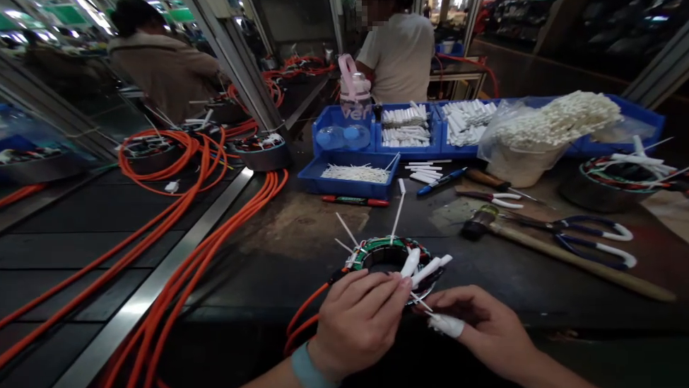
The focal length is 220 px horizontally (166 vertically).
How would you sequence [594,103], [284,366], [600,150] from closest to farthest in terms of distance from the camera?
[284,366]
[594,103]
[600,150]

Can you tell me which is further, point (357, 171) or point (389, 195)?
point (357, 171)

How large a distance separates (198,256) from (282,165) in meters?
0.348

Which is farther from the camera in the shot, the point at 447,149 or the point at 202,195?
the point at 202,195

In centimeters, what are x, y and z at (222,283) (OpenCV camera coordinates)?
(-19.4, 19.0, 36.7)

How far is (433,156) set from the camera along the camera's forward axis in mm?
538

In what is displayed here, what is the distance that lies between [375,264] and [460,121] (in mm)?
488

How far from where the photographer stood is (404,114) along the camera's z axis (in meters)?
0.618

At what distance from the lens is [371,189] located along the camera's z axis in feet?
1.454

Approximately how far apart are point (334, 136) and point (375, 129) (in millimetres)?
104

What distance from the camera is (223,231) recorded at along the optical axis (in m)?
0.402

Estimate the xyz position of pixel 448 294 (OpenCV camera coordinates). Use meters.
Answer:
(0.105, 0.135, 0.203)

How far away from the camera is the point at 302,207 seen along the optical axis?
48.7cm

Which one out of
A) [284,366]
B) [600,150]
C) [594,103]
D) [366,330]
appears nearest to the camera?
[366,330]

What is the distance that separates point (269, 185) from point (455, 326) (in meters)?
0.506

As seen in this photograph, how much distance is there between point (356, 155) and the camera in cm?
56.5

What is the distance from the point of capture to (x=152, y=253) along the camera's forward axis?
1.505 feet

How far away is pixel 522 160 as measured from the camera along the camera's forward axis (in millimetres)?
386

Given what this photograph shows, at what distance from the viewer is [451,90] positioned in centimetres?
193.2

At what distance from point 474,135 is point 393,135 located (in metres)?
0.206

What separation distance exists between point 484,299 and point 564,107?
39.6 cm

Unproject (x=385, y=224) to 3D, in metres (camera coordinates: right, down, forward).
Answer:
(0.080, 0.077, 0.417)

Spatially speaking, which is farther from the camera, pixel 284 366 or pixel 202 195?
pixel 202 195
